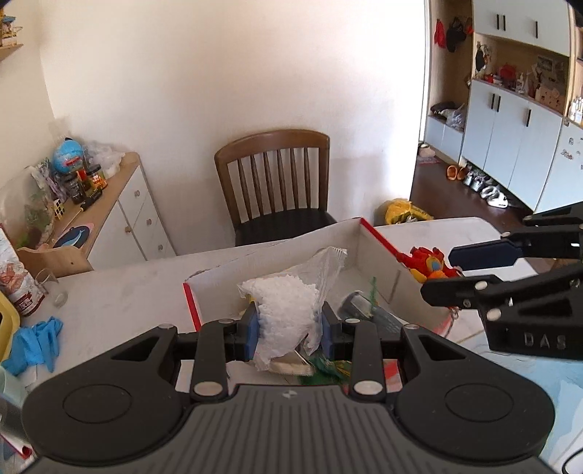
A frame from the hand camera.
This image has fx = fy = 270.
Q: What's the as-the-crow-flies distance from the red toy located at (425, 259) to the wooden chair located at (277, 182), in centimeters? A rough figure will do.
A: 102 cm.
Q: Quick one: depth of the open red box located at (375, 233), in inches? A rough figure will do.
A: 15 in.
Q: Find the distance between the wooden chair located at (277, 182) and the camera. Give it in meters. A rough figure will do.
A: 1.13 m.
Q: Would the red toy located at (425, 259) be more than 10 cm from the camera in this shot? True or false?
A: True.
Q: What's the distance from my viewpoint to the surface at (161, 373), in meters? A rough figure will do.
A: 0.07 m.
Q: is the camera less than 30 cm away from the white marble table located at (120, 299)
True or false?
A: False.
